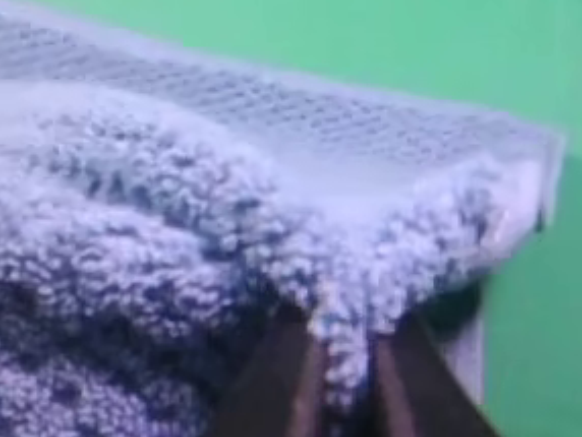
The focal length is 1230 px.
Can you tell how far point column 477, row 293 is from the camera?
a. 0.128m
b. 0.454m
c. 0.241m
b
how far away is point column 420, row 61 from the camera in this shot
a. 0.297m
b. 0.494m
b
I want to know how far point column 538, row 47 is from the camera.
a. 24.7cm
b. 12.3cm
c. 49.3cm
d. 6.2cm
c
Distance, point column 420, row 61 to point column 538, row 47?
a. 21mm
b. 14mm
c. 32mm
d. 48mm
d
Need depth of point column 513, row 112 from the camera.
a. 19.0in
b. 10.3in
a
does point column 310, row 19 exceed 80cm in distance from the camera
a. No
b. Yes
a
